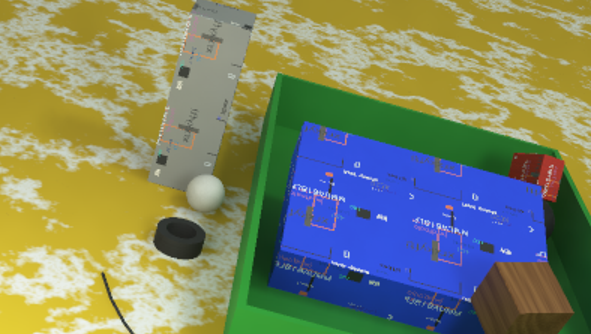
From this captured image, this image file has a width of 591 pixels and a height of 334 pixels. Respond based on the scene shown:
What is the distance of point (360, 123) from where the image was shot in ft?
4.655

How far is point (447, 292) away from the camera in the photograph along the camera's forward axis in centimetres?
101.5

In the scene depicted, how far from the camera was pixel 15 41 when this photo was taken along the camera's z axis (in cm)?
144.3

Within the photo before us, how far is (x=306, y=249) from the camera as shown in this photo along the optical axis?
1009mm

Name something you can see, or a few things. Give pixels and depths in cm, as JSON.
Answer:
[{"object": "ball", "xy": [206, 193], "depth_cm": 111.8}]

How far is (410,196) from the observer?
1.100m

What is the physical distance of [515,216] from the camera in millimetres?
1119

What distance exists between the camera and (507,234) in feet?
3.595

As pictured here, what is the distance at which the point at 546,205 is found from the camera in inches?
49.76
